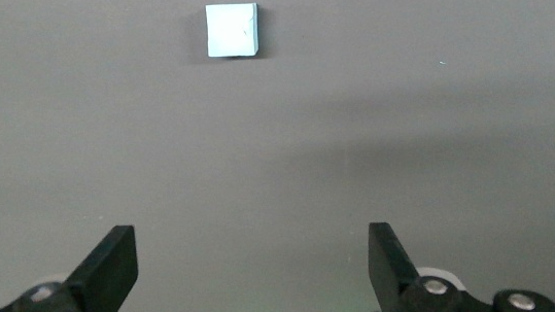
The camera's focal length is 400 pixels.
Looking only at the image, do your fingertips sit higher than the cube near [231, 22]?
No.
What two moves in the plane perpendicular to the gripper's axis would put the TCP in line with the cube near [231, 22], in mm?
52 millimetres to the left and 130 millimetres up.
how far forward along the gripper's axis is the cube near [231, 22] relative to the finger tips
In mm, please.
359 millimetres.
